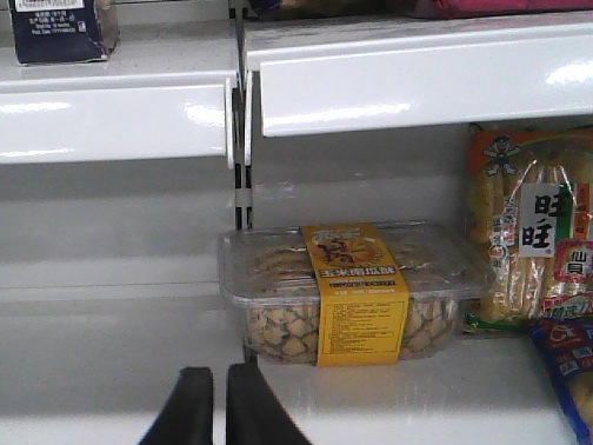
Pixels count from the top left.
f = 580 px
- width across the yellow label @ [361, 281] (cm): 7.1
